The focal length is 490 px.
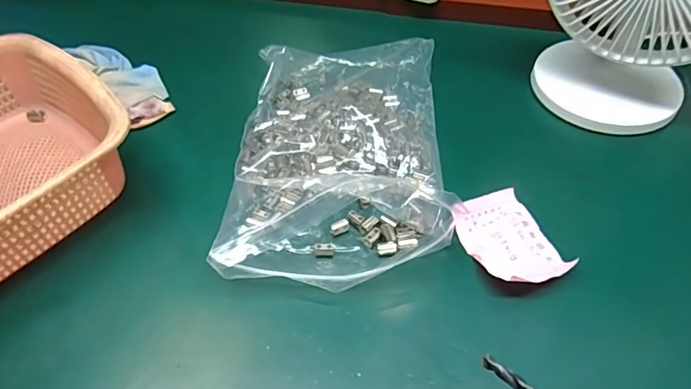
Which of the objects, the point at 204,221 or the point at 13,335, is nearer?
the point at 13,335

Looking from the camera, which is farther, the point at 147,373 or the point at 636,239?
the point at 636,239

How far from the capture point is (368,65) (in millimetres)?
527

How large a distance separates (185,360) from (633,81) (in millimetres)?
472

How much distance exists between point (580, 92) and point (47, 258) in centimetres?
49.7

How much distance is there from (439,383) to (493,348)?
0.048 meters

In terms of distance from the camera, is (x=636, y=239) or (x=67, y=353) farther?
(x=636, y=239)

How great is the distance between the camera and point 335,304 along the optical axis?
0.349 metres

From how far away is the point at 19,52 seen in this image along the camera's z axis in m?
0.440

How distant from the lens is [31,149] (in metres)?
0.437

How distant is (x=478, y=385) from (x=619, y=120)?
297mm

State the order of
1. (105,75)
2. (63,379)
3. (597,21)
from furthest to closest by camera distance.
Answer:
(105,75) > (597,21) > (63,379)

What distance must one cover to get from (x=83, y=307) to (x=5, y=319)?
0.175 feet

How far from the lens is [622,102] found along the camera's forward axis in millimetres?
471

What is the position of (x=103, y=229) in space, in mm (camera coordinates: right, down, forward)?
(-195, 28, 386)

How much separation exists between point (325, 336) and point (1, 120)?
1.266 ft

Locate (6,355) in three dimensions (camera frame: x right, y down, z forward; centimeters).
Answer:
(-22.7, 10.8, 31.8)

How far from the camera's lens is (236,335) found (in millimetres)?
332

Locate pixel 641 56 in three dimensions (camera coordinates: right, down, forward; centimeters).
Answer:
(25.1, -11.7, 42.1)

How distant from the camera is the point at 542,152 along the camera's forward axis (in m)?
0.460

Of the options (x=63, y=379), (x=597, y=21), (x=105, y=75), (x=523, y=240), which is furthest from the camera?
(x=105, y=75)

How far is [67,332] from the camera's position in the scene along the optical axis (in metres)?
0.330

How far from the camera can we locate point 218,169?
1.426 feet
